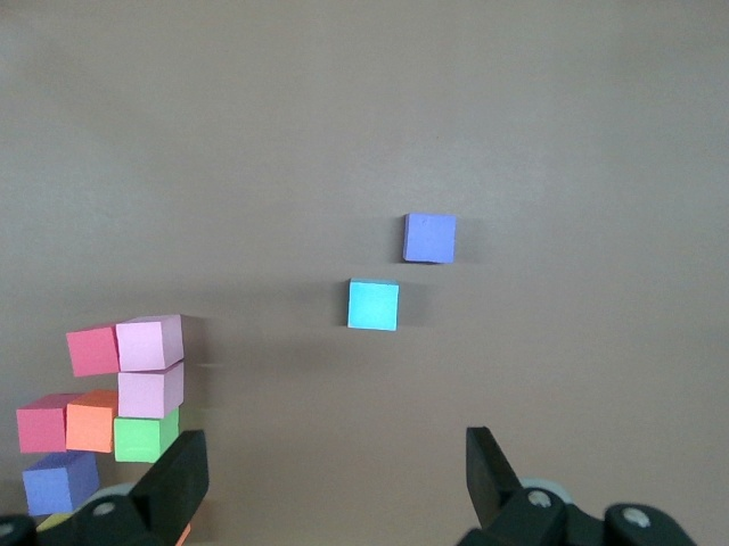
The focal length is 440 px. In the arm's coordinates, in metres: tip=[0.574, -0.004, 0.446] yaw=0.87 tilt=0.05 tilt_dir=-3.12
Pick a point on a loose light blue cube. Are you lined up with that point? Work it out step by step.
Loose light blue cube: pixel (375, 306)
Spot straight below the gripper: (365, 297)
Gap right in the picture: about 0.012 m
Gap up in the picture: about -0.011 m
Picture right, in the arm's axes = (cos(yaw), sin(yaw)) = (cos(0.87), sin(0.87)) = (0.645, 0.764)
Picture up, in the arm's axes = (-sin(yaw), cos(yaw)) = (-0.764, 0.645)
Move = gap right * picture right + gap up * picture up = 0.012 * (0.645, 0.764) + (-0.011) * (-0.764, 0.645) = (0.016, 0.002) m
Goal = tip + move = (0.574, -0.004) + (0.016, 0.002) = (0.590, -0.002) m
Length of the move = sqrt(0.016^2 + 0.002^2) = 0.016 m
Lined up (within 0.02 m)? 0.016 < 0.02, so yes
